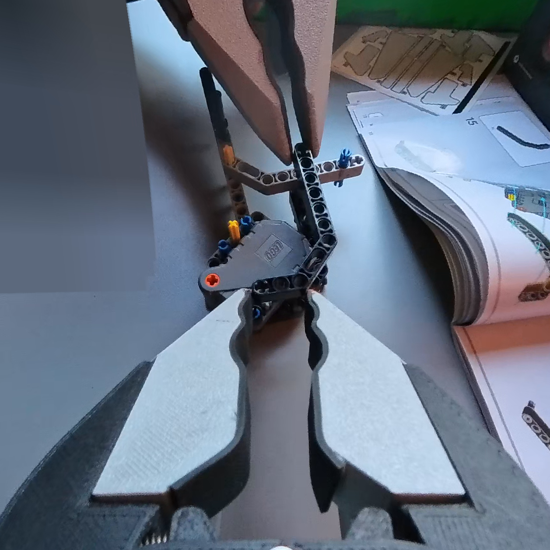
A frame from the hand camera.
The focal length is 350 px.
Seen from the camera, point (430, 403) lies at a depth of 79 mm.
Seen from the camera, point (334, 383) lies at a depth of 85 mm.
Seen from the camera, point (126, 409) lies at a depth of 77 mm.
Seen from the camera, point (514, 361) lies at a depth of 169 mm.
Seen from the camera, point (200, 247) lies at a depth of 206 mm.
